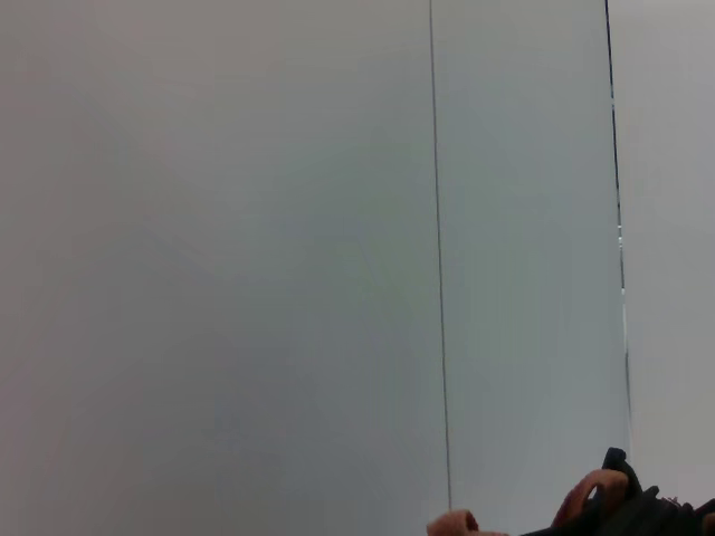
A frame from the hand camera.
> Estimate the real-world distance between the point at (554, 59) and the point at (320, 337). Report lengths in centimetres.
46.4cm
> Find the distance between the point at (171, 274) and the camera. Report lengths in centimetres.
47.4cm
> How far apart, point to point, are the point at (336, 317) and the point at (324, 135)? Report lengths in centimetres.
15.4cm
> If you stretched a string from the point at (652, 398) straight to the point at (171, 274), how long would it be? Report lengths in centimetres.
70.4cm
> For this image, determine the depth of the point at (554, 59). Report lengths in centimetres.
79.8cm
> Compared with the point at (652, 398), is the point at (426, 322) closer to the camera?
yes
